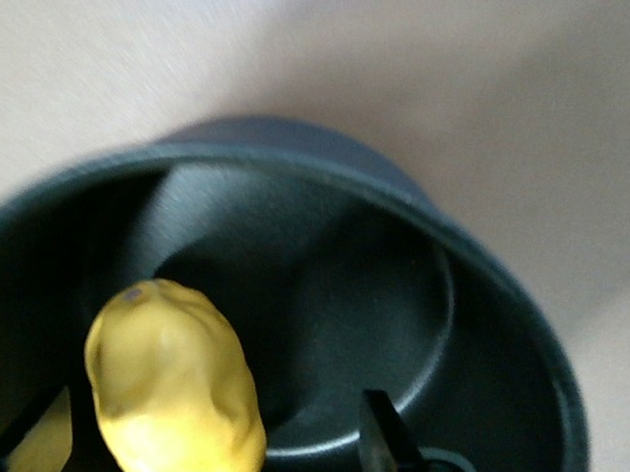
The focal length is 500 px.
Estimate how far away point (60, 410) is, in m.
0.142
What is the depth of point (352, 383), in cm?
19.7
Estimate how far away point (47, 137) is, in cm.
19.6
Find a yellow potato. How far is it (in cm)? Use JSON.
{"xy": [166, 366], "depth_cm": 14.8}
